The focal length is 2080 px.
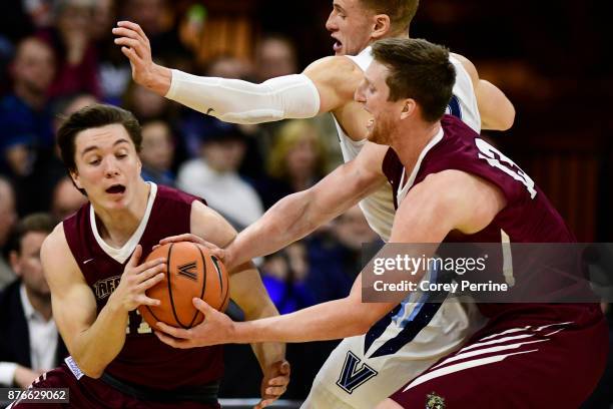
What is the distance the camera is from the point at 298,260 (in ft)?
45.4

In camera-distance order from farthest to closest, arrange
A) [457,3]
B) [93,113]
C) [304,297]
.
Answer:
[457,3]
[304,297]
[93,113]

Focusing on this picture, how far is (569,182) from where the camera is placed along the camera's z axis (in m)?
17.1

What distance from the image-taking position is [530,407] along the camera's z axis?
290 inches

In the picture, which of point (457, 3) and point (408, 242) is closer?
point (408, 242)

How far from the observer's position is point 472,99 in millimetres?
8701

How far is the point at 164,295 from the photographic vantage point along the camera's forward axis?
7611 millimetres

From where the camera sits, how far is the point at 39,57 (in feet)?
50.3

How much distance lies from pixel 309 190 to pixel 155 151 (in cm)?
535

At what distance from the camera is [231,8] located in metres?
19.1

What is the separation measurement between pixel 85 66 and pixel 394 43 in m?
8.36

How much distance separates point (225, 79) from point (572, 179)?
9166 mm

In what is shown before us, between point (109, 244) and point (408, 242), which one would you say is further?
point (109, 244)

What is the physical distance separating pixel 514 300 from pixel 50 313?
434cm

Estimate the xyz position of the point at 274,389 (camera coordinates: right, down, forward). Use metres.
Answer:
(-0.13, 0.78, 8.77)

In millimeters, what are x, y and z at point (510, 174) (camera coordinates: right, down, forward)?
(727, -105, 7413)

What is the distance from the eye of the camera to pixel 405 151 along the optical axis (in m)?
7.62

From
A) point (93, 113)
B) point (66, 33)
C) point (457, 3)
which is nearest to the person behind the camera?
point (93, 113)

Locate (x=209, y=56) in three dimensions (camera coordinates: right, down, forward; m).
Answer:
(-0.88, -1.34, 18.89)

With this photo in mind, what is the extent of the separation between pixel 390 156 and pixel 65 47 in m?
8.23

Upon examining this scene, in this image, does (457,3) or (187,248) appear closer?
(187,248)

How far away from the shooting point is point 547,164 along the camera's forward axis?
56.9 feet

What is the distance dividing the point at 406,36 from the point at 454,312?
1331 millimetres
